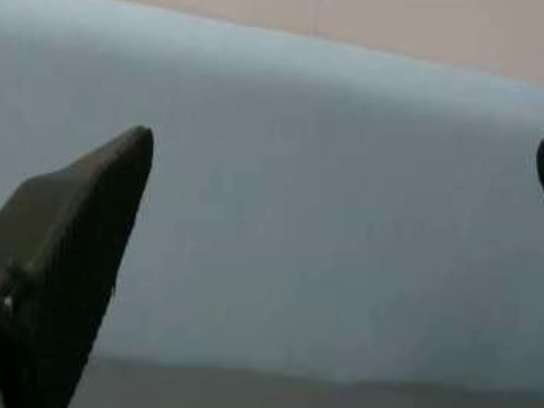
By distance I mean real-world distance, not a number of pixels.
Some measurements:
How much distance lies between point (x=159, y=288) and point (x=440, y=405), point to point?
45.4 cm

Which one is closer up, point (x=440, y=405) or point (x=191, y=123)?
point (x=191, y=123)

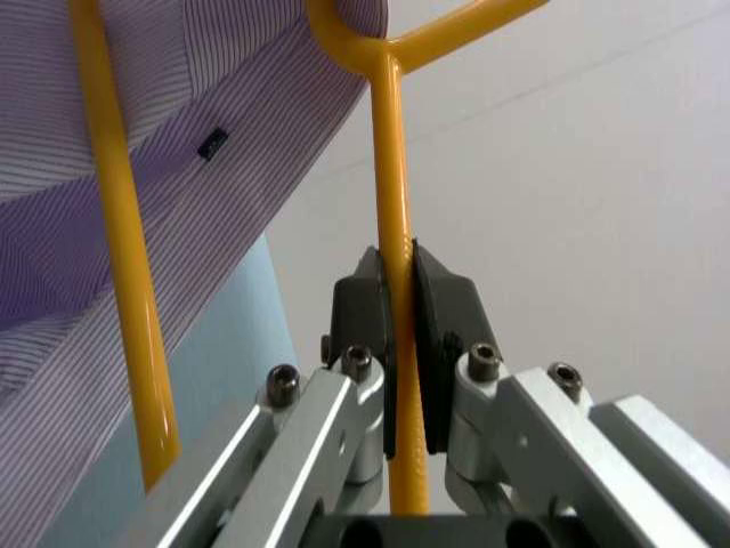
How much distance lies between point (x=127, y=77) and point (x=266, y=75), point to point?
5.6 cm

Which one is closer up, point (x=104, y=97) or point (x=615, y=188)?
point (x=104, y=97)

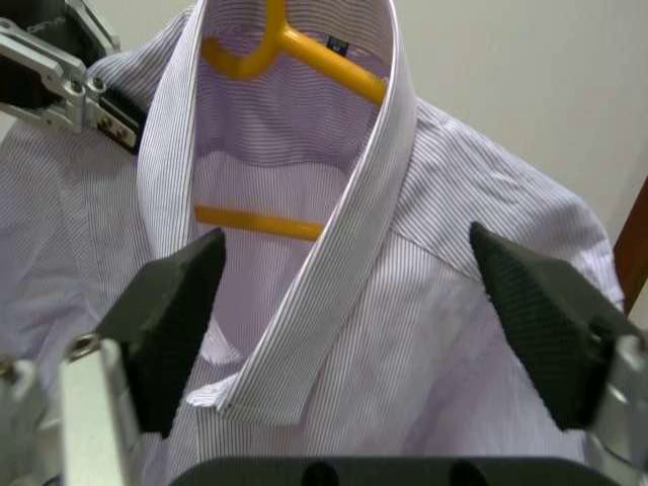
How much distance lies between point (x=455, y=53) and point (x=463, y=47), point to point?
1.5 cm

